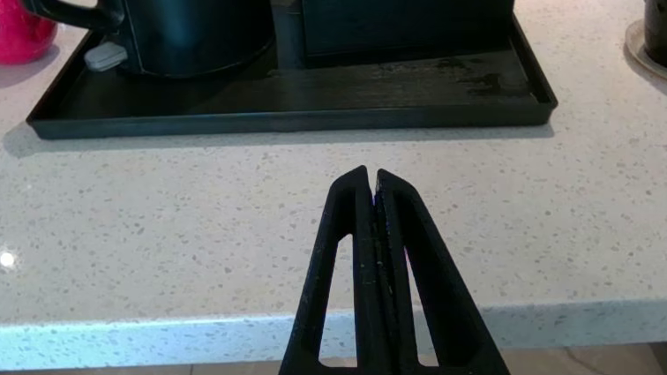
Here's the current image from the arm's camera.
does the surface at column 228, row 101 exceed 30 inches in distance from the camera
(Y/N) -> N
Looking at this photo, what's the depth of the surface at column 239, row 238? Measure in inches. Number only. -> 12.7
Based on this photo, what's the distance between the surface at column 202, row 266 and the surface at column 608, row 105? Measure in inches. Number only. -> 11.6
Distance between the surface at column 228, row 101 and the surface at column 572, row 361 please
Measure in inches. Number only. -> 40.5
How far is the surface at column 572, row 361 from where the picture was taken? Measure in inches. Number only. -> 45.8
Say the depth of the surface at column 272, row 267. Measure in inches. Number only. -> 12.0
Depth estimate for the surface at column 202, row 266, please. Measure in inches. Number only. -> 12.2
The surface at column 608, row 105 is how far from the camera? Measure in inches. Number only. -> 15.7
